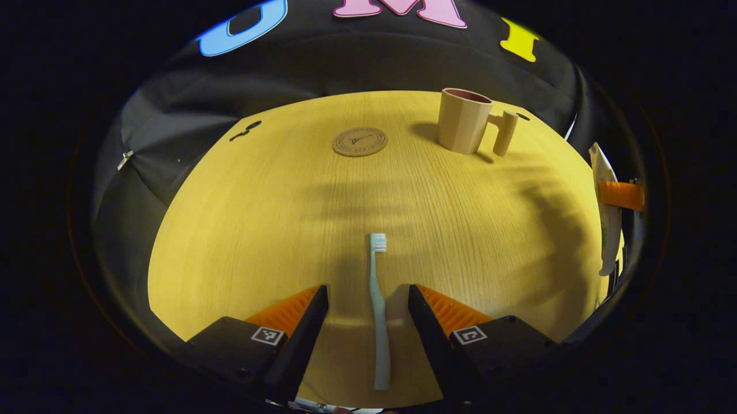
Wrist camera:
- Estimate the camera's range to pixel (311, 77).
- I'd say 14.4 in.
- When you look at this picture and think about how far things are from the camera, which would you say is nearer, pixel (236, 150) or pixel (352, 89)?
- I'd say pixel (236, 150).
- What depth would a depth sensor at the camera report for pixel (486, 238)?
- It's 6.4 in away.
